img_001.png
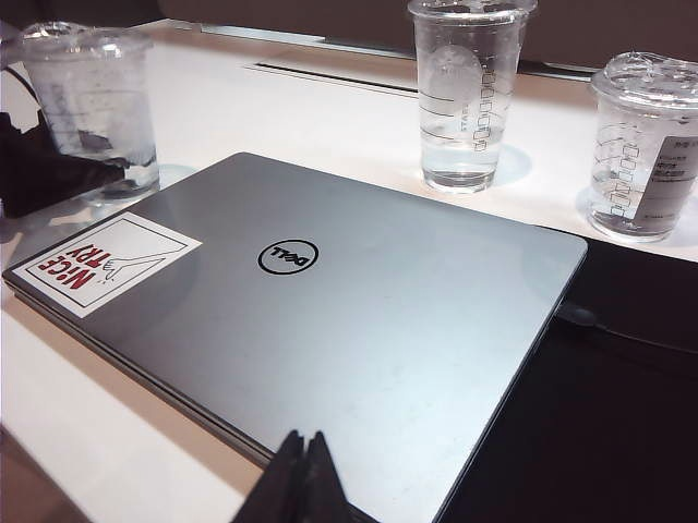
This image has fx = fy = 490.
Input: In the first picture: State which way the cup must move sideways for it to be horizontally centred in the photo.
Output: Left
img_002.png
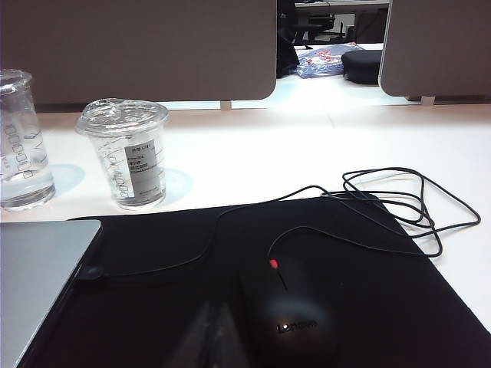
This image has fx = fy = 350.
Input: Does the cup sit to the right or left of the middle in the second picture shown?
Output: Left
